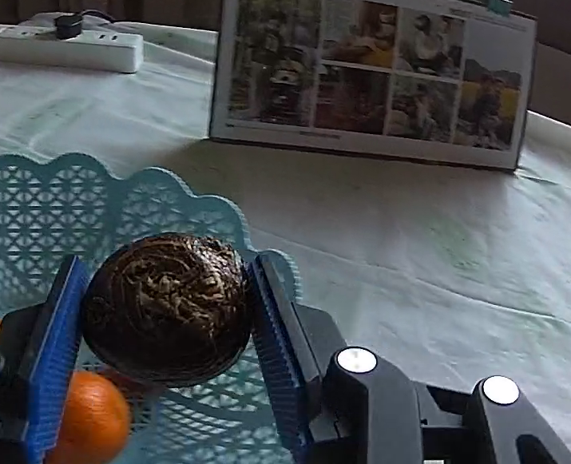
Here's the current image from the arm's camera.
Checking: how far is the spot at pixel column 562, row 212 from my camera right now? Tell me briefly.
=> The spot at pixel column 562, row 212 has a depth from the camera of 15.7 in.
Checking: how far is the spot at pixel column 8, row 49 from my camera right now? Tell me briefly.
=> The spot at pixel column 8, row 49 has a depth from the camera of 17.0 in.
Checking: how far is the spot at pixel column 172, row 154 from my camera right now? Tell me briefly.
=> The spot at pixel column 172, row 154 has a depth from the camera of 14.2 in.
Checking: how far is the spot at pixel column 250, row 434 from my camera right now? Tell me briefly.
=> The spot at pixel column 250, row 434 has a depth from the camera of 6.7 in.
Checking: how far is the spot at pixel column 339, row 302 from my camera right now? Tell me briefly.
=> The spot at pixel column 339, row 302 has a depth from the camera of 10.9 in.
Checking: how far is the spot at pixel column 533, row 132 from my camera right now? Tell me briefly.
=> The spot at pixel column 533, row 132 has a depth from the camera of 19.4 in.
